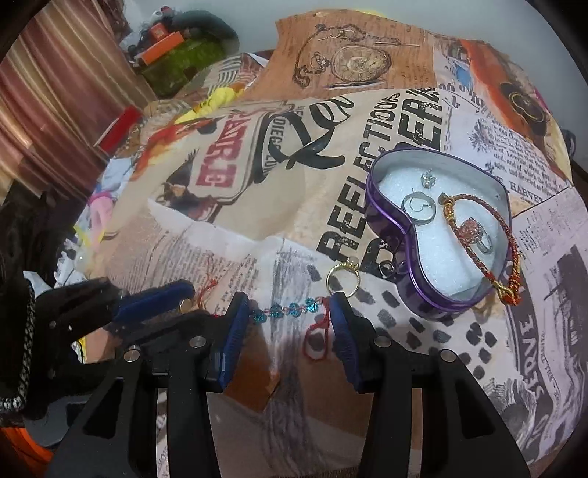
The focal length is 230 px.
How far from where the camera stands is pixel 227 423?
0.082 m

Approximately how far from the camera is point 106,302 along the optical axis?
107mm

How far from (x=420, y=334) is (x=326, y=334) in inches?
2.06

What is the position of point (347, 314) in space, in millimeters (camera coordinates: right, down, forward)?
(26, 31, 92)

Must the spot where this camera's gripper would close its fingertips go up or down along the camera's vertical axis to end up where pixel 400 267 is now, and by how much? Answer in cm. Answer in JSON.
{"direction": "up", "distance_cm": 2.3}

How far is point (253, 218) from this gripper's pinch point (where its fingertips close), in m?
0.072

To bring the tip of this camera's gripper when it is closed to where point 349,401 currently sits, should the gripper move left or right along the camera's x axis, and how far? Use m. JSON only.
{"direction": "right", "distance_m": 0.028}

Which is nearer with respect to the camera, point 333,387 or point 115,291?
point 333,387

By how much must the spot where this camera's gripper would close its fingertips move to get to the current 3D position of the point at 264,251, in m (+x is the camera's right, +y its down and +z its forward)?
(-0.014, -0.032, 0.004)

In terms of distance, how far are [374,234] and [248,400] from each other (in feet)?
0.384

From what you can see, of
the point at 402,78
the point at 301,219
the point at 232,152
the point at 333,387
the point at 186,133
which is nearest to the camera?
the point at 333,387

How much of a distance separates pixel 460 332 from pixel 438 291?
45 mm

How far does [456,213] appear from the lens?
10.4 centimetres

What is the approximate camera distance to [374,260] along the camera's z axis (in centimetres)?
12.4

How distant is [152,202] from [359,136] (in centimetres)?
20.7

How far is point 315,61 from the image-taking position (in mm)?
360

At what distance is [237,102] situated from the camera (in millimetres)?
408

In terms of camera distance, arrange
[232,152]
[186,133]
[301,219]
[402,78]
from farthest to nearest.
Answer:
[402,78], [186,133], [232,152], [301,219]

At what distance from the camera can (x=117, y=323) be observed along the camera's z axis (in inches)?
4.10

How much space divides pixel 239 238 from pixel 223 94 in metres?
0.492

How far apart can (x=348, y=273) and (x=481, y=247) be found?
0.261ft

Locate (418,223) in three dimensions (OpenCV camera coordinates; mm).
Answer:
(70, -11, 105)

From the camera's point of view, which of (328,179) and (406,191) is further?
(328,179)

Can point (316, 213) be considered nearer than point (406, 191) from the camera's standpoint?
No

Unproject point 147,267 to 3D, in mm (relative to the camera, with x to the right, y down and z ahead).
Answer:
(-116, 21, 165)

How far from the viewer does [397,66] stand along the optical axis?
293mm

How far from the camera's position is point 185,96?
0.778m
